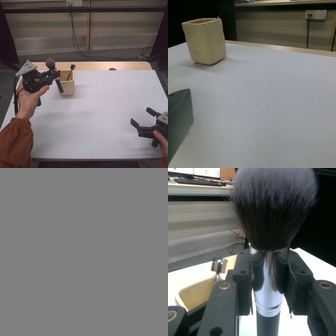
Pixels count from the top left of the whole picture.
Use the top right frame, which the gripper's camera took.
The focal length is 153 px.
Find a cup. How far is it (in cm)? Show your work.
Location: (205, 40)
Endpoints: (187, 44), (224, 38)
Apparent size = √((224 − 187)² + (44 − 38)²) = 37 px
Actual size ≈ 9.8 cm
Depth = focal length × actual size / apparent size = 153 × 9.8 / 37 = 40.5 cm
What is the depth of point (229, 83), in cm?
31.8
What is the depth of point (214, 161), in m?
0.17
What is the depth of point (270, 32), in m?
1.59
